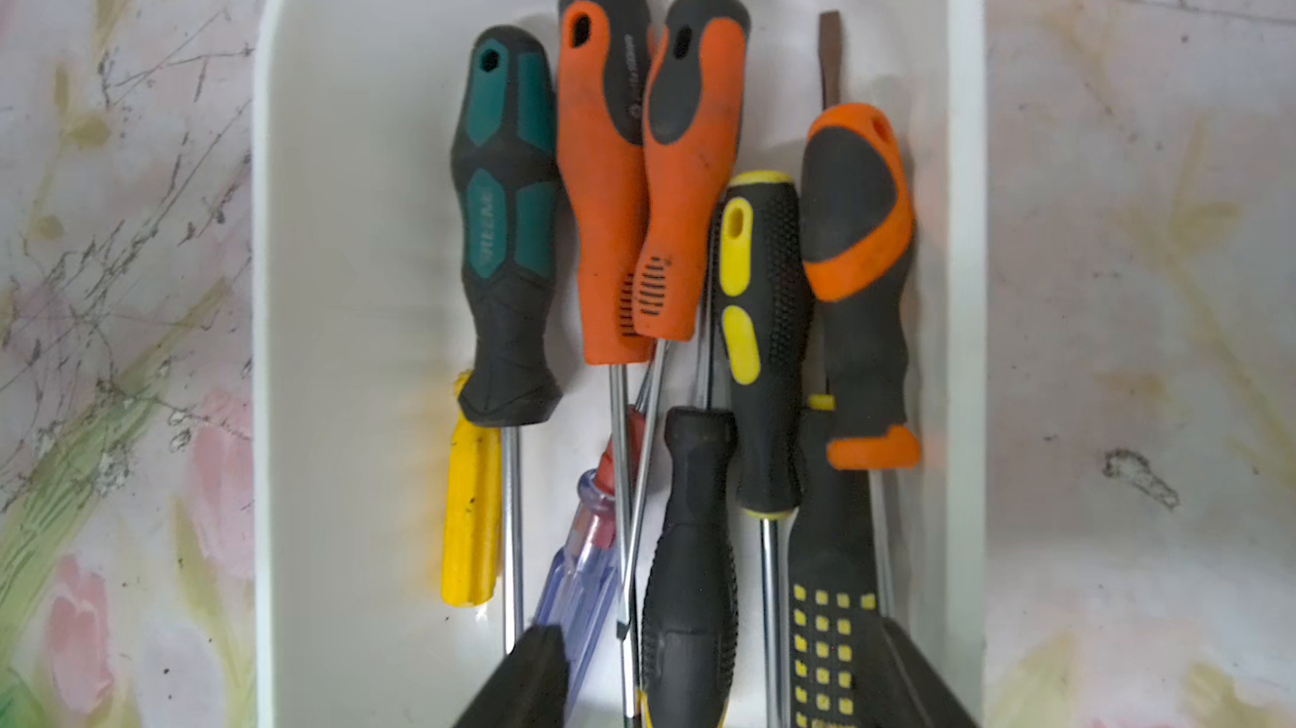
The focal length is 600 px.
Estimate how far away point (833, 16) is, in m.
0.167
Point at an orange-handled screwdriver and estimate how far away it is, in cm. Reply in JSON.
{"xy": [600, 9], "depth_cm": 16.1}
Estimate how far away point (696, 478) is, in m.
0.161
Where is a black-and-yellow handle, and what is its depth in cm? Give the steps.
Position in the image: (760, 275)
Edges: (725, 344), (805, 344)
Span in pixels = 805 - 725 = 80 px
True span ≈ 2.0 cm
Distance from the camera = focal length * true span / span in pixels = 600 * 2.0 / 80 = 15.0 cm
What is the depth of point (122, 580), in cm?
26.9
